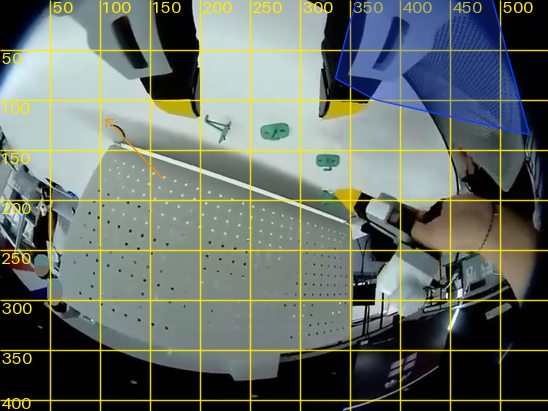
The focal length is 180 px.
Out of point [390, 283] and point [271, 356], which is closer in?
Point [390, 283].
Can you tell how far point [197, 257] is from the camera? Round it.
Approx. 31 centimeters.
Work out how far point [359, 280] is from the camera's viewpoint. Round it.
Approx. 249 centimeters.
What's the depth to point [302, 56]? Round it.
Approx. 16 centimeters.
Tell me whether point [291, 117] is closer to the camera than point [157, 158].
Yes.
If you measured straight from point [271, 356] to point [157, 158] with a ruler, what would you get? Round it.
Approx. 49 centimeters.
